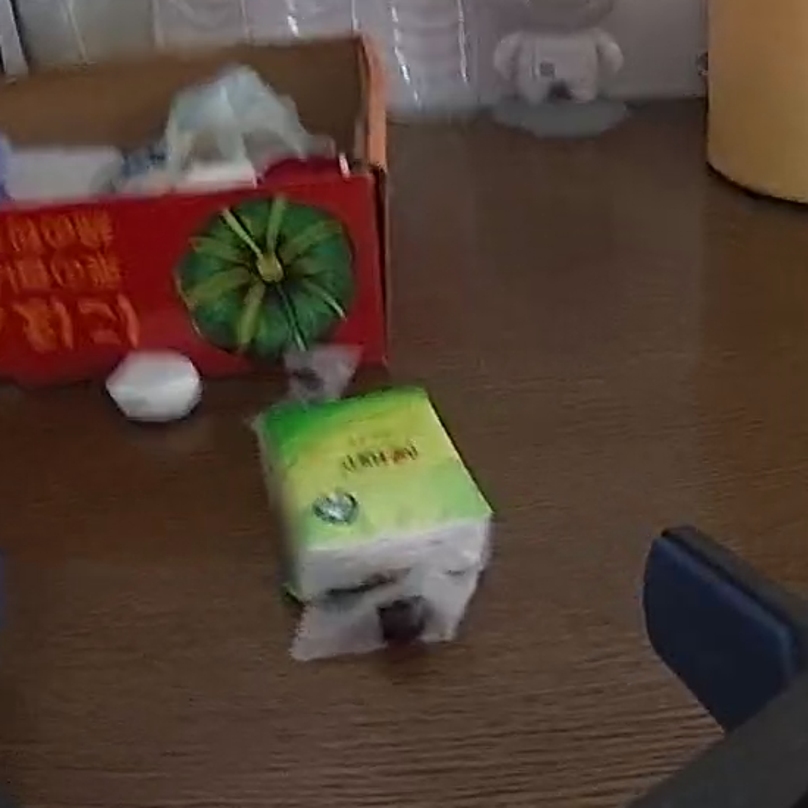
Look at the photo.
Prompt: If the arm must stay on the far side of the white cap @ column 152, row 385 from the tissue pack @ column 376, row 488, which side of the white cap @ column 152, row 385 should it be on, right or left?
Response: left

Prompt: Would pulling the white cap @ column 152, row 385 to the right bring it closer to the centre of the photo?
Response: yes

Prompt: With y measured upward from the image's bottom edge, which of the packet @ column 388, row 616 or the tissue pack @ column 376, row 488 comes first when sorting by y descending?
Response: the tissue pack

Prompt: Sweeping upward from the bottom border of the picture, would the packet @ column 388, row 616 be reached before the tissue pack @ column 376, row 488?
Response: yes

